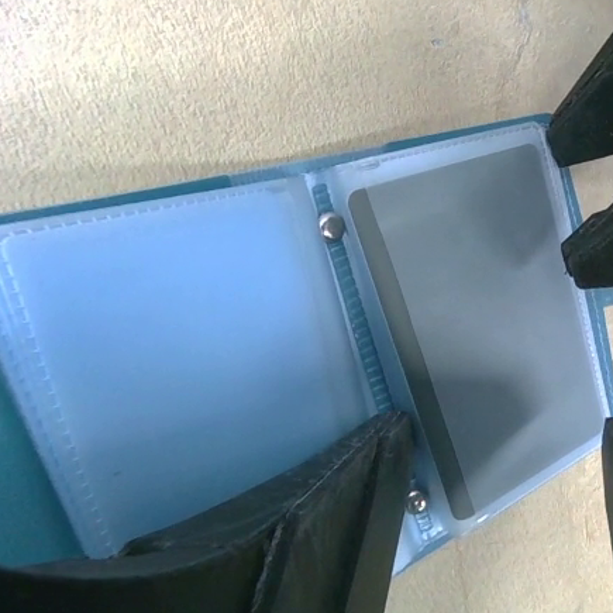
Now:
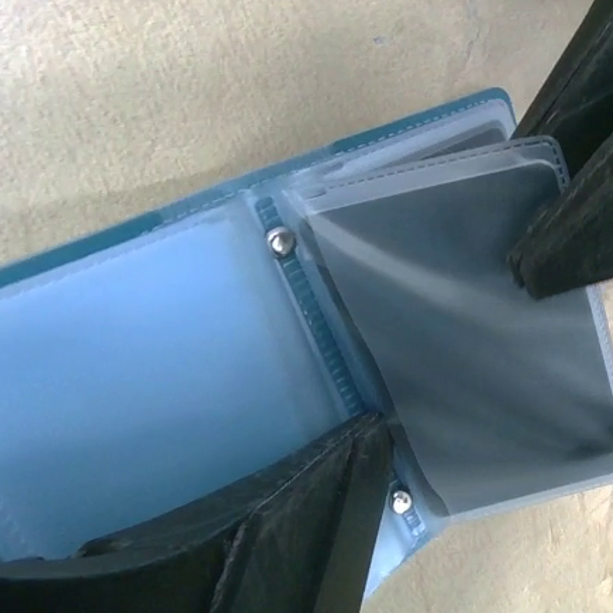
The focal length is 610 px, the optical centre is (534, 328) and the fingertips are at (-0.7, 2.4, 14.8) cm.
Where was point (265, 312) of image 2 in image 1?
[312, 293]
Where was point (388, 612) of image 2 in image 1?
[428, 596]
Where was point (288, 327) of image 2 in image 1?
[330, 313]
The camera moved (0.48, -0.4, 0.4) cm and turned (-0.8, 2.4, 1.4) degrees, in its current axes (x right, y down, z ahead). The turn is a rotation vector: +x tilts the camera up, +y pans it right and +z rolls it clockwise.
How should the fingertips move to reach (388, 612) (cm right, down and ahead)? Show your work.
Same point in image 1: (428, 596)
Lens distortion: small
Without the rotation = (428, 596) rotated by (0.8, -2.4, -1.4) degrees = (409, 591)
Disparity in x = 409 - 388 = 21 px
Pixels from centre = 409 - 534 = -125 px
Depth = (focal length * move right - pixels from centre * move ahead) / disparity = (610 * 0.48 - (-125) * 0.4) / 21 = (292.8 - (-50)) / 21 = 342.8 / 21 = 16.3 cm
Right of the camera = (x - centre x) * depth / focal length = (388 - 534) * 16.3 / 610 = -3.9 cm
Down from the camera = (y - centre y) * depth / focal length = (612 - 328) * 16.3 / 610 = 7.6 cm
From the fingertips = (right, down, depth) - fingertips = (-3.9, 7.6, 16.3) - (-0.7, 2.4, 14.8) = (-3.2, 5.2, 1.5) cm
Between the fingers? no
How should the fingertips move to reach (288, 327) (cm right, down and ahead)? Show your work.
Same point in image 1: (330, 313)
Lens distortion: small
Without the rotation = (330, 313) rotated by (0.8, -2.4, -1.4) degrees = (301, 310)
Disparity in y = 310 - 327 = -17 px
Pixels from centre = 310 - 328 = -18 px
Depth = (focal length * move down - pixels from centre * move ahead) / disparity = (610 * (-0.4) - (-18) * 0.4) / (-17) = (-244 - (-7.2)) / (-17) = -236.8 / (-17) = 13.9 cm
Right of the camera = (x - centre x) * depth / focal length = (288 - 534) * 13.9 / 610 = -5.6 cm
Down from the camera = (y - centre y) * depth / focal length = (327 - 328) * 13.9 / 610 = 0.0 cm
From the fingertips = (right, down, depth) - fingertips = (-5.6, 0.0, 13.9) - (-0.7, 2.4, 14.8) = (-4.9, -2.4, -0.9) cm
Between the fingers? no
